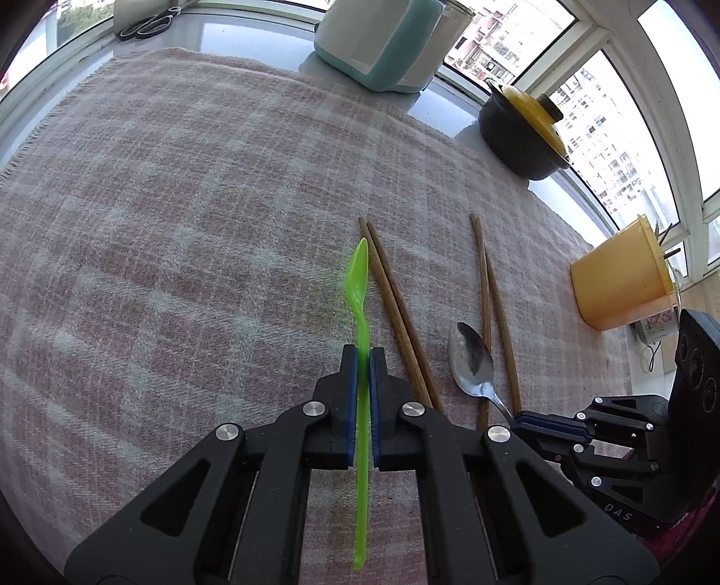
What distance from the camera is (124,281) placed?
0.343 feet

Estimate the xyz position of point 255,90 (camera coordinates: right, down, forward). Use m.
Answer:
(-0.095, -0.173, 0.191)

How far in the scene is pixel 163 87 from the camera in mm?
153

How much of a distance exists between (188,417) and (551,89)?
0.670 meters

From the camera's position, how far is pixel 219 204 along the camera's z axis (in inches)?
5.61

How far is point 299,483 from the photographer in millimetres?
52

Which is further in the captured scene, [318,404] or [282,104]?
[282,104]

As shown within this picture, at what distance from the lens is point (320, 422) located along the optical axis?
75mm

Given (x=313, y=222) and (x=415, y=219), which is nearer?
(x=313, y=222)

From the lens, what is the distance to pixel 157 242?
0.119m

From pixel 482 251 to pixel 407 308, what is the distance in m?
0.102

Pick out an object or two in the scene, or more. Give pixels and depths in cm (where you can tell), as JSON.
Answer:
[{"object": "pink plaid cloth", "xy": [180, 225], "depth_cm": 12.8}, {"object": "teal-and-white container", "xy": [382, 40]}, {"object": "yellow cup", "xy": [622, 279]}, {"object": "green plastic spoon", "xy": [359, 274], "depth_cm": 14.1}]

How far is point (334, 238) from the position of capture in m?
0.166

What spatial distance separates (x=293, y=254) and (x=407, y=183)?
0.120 m

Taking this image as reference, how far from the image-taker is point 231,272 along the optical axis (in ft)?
0.432

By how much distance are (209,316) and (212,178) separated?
8.7 cm

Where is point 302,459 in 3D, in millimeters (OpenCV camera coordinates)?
(-16, 47, 62)

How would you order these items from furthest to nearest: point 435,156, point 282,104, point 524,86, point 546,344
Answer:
point 524,86, point 435,156, point 546,344, point 282,104
